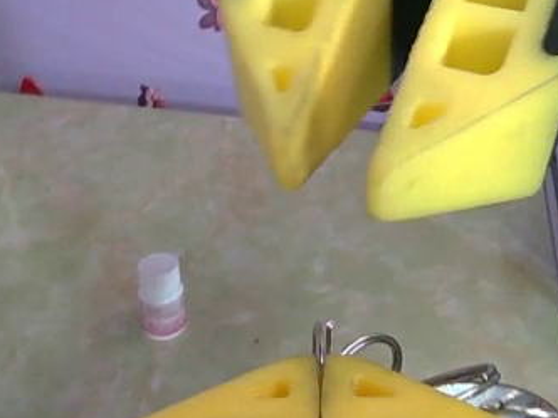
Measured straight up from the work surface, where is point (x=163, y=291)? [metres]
Relative to the work surface, the height of point (x=163, y=291) is 0.038 m.

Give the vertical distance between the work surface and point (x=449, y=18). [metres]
Point (x=449, y=18) is 0.272 m above the work surface.

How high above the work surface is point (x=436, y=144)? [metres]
Point (x=436, y=144) is 0.256 m above the work surface.

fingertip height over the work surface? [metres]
The tool tip's height over the work surface is 0.233 m.

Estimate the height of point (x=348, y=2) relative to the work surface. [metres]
Measured up from the work surface, point (x=348, y=2) is at 0.272 m.

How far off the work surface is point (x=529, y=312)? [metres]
Relative to the work surface, the height of point (x=529, y=312) is 0.000 m.

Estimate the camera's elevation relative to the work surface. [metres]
The camera is 0.301 m above the work surface.

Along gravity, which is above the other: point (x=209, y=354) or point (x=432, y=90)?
Of point (x=209, y=354) and point (x=432, y=90), point (x=432, y=90) is higher.

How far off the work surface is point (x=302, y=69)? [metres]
Point (x=302, y=69) is 0.263 m above the work surface.

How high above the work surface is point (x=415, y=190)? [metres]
Relative to the work surface, the height of point (x=415, y=190) is 0.247 m.

